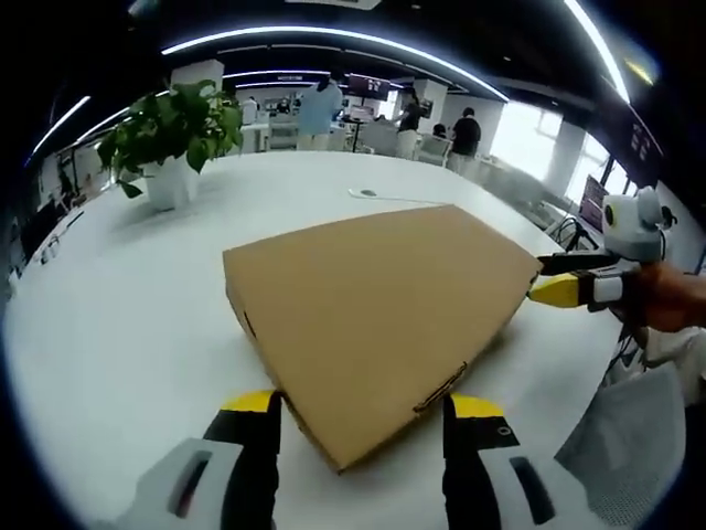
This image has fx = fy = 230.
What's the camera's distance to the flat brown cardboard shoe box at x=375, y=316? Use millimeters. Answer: Approximately 119 millimeters
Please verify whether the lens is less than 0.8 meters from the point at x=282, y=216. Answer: Yes
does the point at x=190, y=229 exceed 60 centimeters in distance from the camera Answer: No
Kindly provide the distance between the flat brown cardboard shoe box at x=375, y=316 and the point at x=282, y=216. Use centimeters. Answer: Approximately 33.2 centimeters
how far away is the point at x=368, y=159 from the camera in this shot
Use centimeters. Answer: Approximately 88.0 centimeters
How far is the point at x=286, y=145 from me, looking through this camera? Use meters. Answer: Approximately 2.354 meters
